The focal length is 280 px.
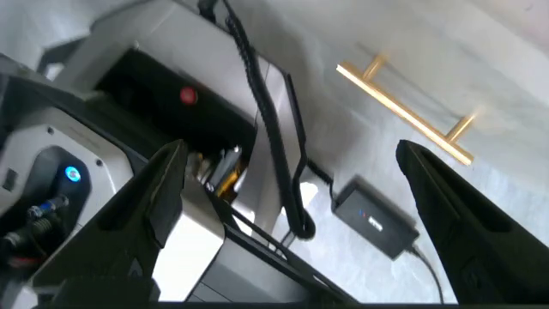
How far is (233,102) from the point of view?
49.1 cm

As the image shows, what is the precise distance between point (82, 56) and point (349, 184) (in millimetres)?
632

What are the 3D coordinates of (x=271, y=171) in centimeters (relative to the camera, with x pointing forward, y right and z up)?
(49.1, -0.3, -3.0)

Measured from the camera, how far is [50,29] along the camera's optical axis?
728 mm

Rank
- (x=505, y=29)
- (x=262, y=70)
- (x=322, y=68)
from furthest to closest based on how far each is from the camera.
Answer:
(x=322, y=68), (x=262, y=70), (x=505, y=29)

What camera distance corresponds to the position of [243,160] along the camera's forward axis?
0.53m

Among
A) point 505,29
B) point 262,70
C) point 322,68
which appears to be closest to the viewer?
point 505,29

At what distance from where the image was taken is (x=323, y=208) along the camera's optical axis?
2.540 feet

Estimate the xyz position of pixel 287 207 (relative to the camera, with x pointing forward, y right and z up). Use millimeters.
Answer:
(514, 27, -98)

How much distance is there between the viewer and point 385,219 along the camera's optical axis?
727mm

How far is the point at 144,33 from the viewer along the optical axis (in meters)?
0.47

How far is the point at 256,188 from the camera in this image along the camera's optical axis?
1.637 ft

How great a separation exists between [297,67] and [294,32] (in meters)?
0.08

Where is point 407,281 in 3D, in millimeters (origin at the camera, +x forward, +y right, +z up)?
(781, 376, -360)

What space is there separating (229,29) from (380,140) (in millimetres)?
438

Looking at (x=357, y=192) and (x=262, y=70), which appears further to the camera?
(x=357, y=192)

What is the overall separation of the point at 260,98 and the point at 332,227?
48.2cm

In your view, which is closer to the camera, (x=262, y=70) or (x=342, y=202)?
(x=262, y=70)

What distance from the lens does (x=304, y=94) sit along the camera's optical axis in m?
0.70

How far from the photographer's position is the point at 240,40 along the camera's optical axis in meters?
0.45

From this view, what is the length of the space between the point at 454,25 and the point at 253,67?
272 mm

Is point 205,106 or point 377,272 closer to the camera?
point 205,106

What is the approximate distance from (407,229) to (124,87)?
2.387ft
